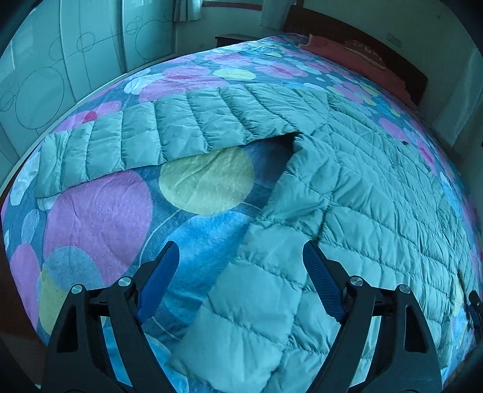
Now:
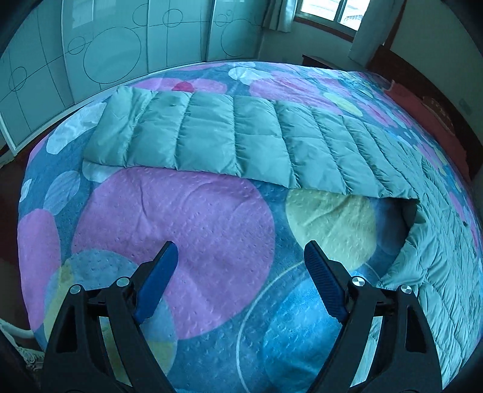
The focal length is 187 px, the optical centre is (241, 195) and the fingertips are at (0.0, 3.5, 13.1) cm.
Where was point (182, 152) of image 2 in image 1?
[89, 168]
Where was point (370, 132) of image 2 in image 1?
[251, 91]
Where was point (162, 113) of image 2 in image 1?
[75, 146]
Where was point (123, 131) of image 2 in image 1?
[55, 169]
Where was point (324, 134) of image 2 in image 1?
[195, 111]
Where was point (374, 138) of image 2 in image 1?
[254, 95]
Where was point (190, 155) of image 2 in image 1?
[93, 168]
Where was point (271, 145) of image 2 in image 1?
[145, 138]
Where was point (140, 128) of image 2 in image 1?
[64, 162]
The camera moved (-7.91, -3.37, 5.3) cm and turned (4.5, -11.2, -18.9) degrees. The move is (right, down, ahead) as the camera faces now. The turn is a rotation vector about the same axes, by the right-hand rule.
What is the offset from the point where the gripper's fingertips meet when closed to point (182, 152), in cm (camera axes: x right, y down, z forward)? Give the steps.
Same point in image 1: (89, 168)
Lens distortion: too large to triangulate
Depth by eye: about 14.7 cm
Right of the camera: about -4.9 cm
Down from the camera: about -3.6 cm
Offset = (right, down, depth) - fingertips = (-4.9, -3.6, 14.7) - (0.0, 3.5, 13.1) = (-4.9, -7.1, 1.6) cm
Between the fingers? no
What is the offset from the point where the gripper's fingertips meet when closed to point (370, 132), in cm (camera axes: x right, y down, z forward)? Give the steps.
Same point in image 1: (251, 91)
Lens distortion: too large to triangulate
Depth by eye: about 23.0 cm
Right of the camera: about 20.3 cm
Down from the camera: about -9.8 cm
Offset = (right, down, depth) - fingertips = (20.3, -9.8, 23.0) - (0.0, 3.5, 13.1) = (20.3, -13.3, 9.9) cm
Between the fingers? no
